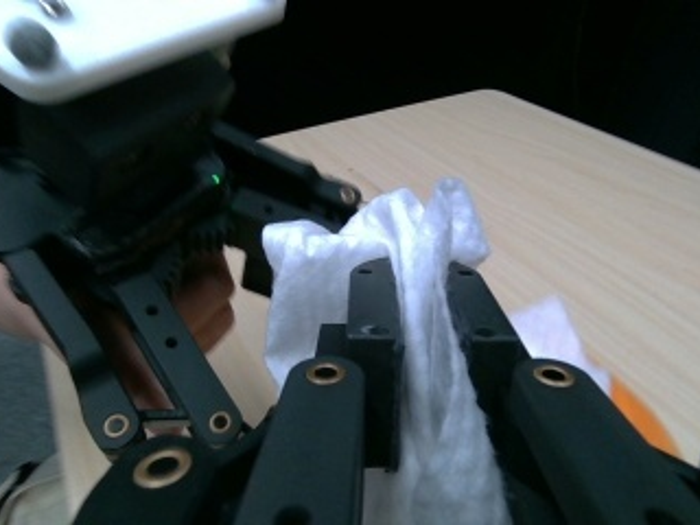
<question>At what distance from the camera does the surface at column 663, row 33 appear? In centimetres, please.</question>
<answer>approx. 132.9 cm</answer>
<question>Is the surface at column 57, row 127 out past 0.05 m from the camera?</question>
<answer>yes</answer>
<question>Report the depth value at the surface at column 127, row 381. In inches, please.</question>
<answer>approx. 5.3 in</answer>
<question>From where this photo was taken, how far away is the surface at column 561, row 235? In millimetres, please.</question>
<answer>approx. 392 mm</answer>
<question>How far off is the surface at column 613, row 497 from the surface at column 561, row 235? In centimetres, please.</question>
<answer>approx. 38.0 cm</answer>
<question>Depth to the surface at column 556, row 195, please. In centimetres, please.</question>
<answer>approx. 44.4 cm</answer>
